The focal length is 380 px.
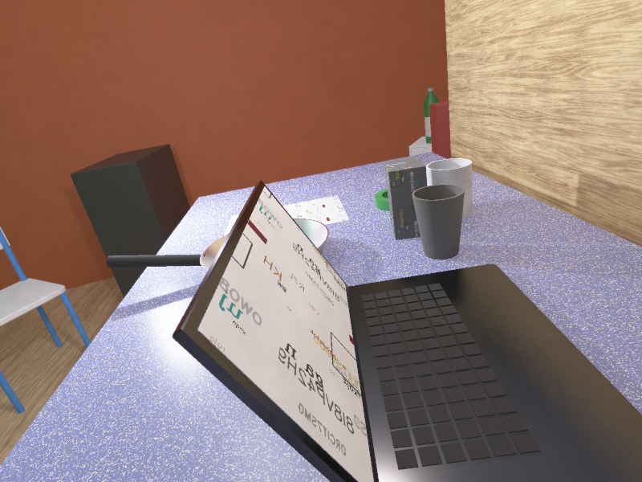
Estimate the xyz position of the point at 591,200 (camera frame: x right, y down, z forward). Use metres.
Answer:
(0.521, -0.078, 0.737)

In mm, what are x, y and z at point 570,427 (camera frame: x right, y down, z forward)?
(202, 151, 310)

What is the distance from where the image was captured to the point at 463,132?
1.231 m

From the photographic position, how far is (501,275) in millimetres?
532

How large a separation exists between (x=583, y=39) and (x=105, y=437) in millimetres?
936

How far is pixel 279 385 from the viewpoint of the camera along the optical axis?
10.09 inches

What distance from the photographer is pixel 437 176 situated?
0.735m

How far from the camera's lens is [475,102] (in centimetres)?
111.4

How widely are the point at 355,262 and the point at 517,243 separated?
0.879 feet

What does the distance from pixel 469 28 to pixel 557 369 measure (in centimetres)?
101.4

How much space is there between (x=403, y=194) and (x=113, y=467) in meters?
0.560

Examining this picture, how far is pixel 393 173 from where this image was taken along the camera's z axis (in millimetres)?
674

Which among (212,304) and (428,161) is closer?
(212,304)

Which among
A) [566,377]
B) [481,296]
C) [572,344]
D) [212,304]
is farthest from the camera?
[481,296]

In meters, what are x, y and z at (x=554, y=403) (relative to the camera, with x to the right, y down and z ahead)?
(0.203, 0.141, 0.333)

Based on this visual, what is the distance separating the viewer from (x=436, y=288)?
527 mm

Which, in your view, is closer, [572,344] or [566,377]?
[566,377]

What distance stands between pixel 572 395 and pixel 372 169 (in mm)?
989

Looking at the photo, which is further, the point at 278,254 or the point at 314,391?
the point at 278,254

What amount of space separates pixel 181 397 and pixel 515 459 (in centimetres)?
34.1

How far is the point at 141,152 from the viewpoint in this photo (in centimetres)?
236.3

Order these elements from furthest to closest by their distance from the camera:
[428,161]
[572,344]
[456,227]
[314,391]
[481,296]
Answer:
1. [428,161]
2. [456,227]
3. [481,296]
4. [572,344]
5. [314,391]

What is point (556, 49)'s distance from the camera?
0.752 m
